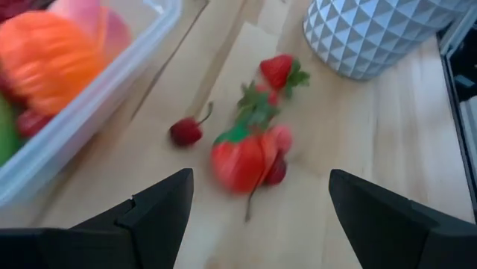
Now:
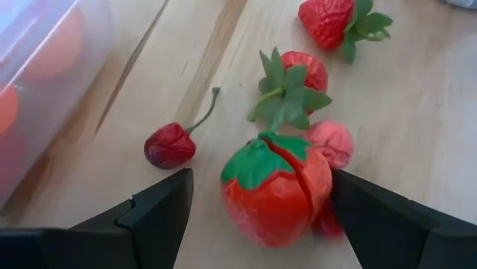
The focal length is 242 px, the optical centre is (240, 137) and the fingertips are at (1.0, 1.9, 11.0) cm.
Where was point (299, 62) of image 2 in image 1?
[265, 89]
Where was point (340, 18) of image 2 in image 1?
[284, 71]
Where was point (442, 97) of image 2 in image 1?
[339, 122]
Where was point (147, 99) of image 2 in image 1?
[166, 103]
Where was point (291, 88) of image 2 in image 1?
[260, 104]
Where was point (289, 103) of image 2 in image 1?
[258, 112]
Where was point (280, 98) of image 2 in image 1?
[252, 110]
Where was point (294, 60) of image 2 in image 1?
[263, 88]
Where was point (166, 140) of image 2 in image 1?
[186, 126]
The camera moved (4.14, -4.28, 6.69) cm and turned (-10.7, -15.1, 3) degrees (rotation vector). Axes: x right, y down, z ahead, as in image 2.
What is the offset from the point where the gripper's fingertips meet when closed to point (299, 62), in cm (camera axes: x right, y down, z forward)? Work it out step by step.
Same point in image 1: (265, 89)
Lens distortion: small
With the camera's turn undone = (265, 89) rotated by (10.7, 15.1, -3) degrees = (332, 31)
Parallax in x = 332 - 299 = 33 px
Pixels from centre = 332 - 240 = 92 px
Depth = (focal length * move right - pixels from centre * move ahead) / parallax = (242 * 4.14 - 92 * 6.69) / 33 = (1001.88 - 615.48) / 33 = 386.4 / 33 = 11.7 cm
Right of the camera = (x - centre x) * depth / focal length = (299 - 240) * 11.7 / 242 = 2.9 cm
Down from the camera = (y - centre y) * depth / focal length = (62 - 137) * 11.7 / 242 = -3.6 cm
Offset = (right, down, depth) - fingertips = (2.9, -3.6, 11.7) - (1.0, 1.9, 11.0) = (1.9, -5.5, 0.7) cm
If I closed now, would that point be between the fingertips? no
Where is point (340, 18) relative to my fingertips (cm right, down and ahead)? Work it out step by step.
Same point in image 1: (284, 71)
Lens distortion: small
With the camera's turn undone = (284, 71) rotated by (10.7, 15.1, -3) degrees = (356, 6)
Parallax in x = 356 - 340 = 16 px
Pixels from centre = 356 - 240 = 116 px
Depth = (focal length * move right - pixels from centre * move ahead) / parallax = (242 * 4.14 - 116 * 6.69) / 16 = (1001.88 - 776.04) / 16 = 225.84 / 16 = 14.1 cm
Right of the camera = (x - centre x) * depth / focal length = (340 - 240) * 14.1 / 242 = 5.8 cm
Down from the camera = (y - centre y) * depth / focal length = (18 - 137) * 14.1 / 242 = -6.9 cm
Offset = (right, down, depth) - fingertips = (5.8, -6.9, 14.1) - (1.0, 1.9, 11.0) = (4.8, -8.8, 3.1) cm
If I closed now, would that point be between the fingertips? no
